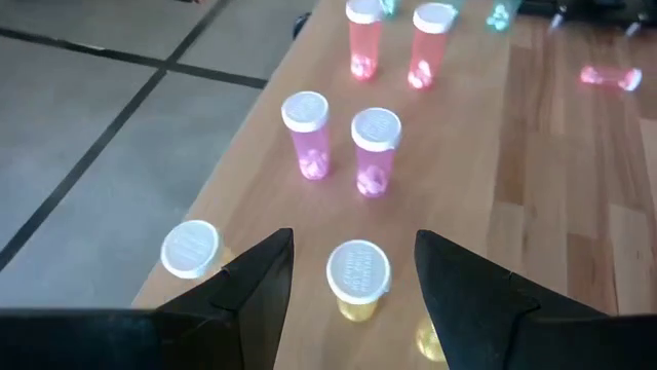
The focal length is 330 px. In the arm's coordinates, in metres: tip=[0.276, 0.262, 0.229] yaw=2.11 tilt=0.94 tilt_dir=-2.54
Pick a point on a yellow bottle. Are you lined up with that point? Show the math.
Yellow bottle: at (358, 280)
Going straight down, the gripper lands at: (362, 277)
Error right in the picture ~ -0.001 m
Error up in the picture ~ -0.002 m
Picture right, in the arm's axes = (cos(yaw), sin(yaw)) = (cos(2.11), sin(2.11)) = (-0.513, 0.858)
Picture up, in the arm's axes = (-sin(yaw), cos(yaw)) = (-0.858, -0.513)
Move = error right * picture right + error up * picture up = -0.001 * (-0.513, 0.858) + (-0.002) * (-0.858, -0.513) = (0.002, 0.000) m
Goal = tip + move = (0.276, 0.262) + (0.002, 0.000) = (0.278, 0.262) m
Distance to move = sqrt(0.002**2 + 0.000**2) = 0.002 m
Lined up (within 0.02 m)? 0.002 < 0.02, so yes
